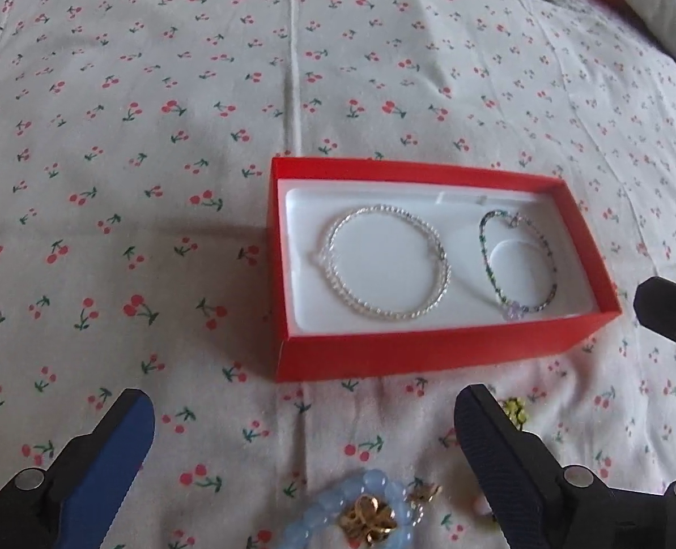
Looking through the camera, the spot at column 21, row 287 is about 0.182 m away.
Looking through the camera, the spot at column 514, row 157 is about 0.301 m away.
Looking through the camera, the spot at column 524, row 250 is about 0.225 m away.
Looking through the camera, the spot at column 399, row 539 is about 0.167 m away.
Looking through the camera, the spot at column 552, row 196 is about 0.238 m away.
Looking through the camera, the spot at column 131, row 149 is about 0.241 m away.
